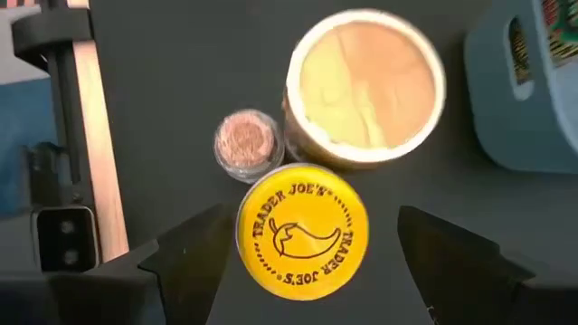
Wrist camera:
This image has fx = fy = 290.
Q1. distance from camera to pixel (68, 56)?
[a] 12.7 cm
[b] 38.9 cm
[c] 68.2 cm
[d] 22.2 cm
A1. d

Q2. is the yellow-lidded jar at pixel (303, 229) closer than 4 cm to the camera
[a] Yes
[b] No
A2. b

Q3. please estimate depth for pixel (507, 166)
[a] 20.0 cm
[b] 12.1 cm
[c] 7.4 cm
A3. a

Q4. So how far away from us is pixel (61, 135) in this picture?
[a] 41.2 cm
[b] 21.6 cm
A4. b

